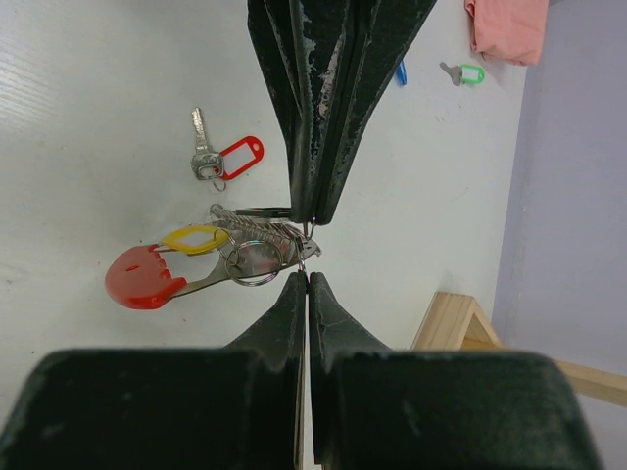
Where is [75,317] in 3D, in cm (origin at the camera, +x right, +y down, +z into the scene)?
(-14.4, 5.0, 23.1)

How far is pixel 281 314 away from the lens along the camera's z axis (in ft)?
0.33

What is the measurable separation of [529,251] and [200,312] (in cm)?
56.9

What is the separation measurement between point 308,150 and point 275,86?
3.6cm

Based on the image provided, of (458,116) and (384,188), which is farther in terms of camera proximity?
(458,116)

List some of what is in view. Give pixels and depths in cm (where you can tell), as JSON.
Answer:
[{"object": "red key", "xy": [227, 158], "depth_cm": 29.4}, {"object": "keyring", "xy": [142, 277]}]

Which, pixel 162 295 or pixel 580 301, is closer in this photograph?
pixel 162 295

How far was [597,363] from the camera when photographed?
1.757 feet

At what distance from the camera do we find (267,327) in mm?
91

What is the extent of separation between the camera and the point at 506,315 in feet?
2.07

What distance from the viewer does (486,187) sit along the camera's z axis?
1.950 feet

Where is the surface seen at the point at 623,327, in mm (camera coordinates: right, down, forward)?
(429, 126, 524)

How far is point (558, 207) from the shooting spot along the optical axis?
0.62m

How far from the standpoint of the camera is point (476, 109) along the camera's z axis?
1.857 feet

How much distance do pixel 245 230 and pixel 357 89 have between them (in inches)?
2.97

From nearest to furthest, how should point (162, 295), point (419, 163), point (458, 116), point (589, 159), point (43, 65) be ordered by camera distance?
point (162, 295) < point (43, 65) < point (419, 163) < point (458, 116) < point (589, 159)

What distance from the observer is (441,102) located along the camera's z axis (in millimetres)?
499

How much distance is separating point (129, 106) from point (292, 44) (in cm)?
18.0
